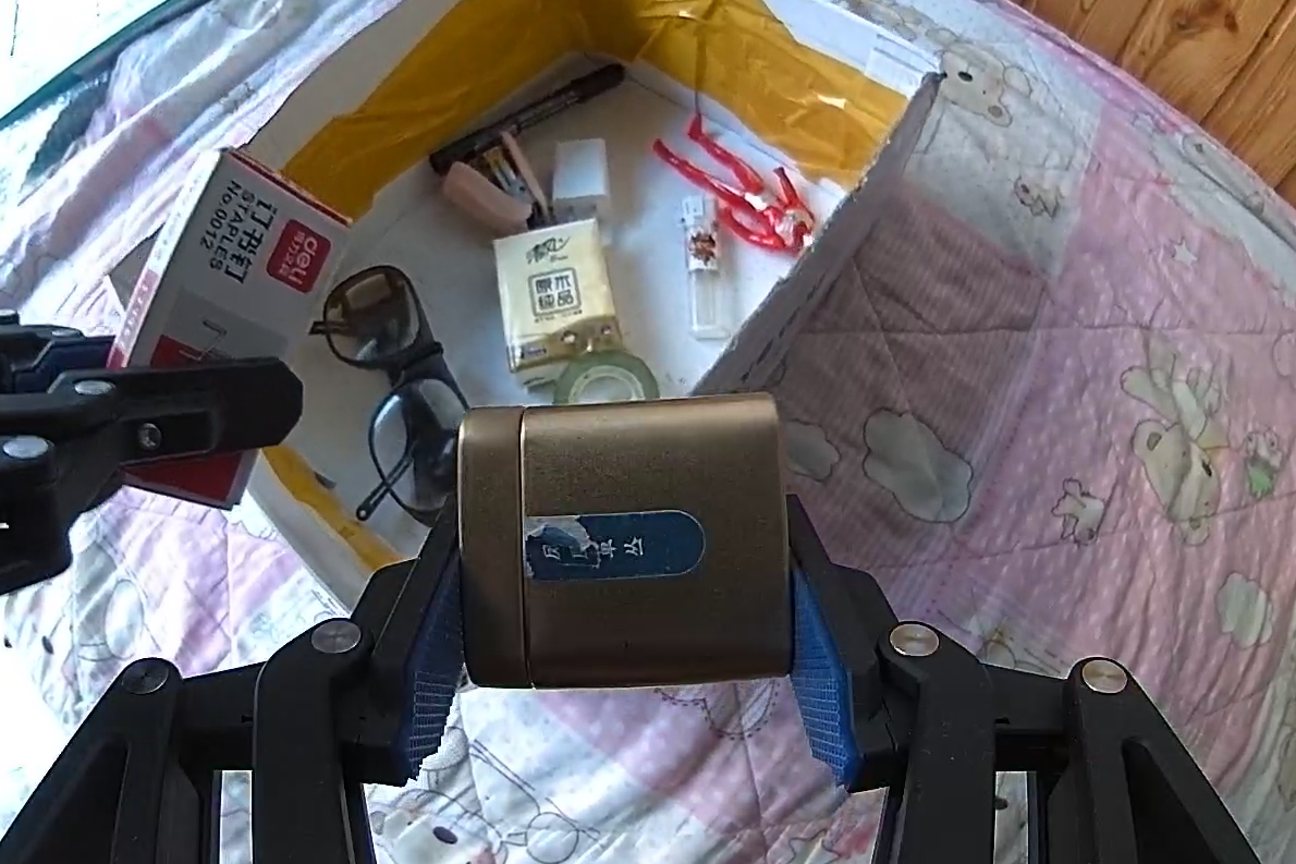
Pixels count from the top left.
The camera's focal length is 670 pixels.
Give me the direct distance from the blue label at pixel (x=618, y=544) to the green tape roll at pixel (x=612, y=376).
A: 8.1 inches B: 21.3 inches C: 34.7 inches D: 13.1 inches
A
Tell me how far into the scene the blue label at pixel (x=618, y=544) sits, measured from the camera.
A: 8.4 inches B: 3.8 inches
B
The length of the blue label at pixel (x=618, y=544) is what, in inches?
1.1 inches
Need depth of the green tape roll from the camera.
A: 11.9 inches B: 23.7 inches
A
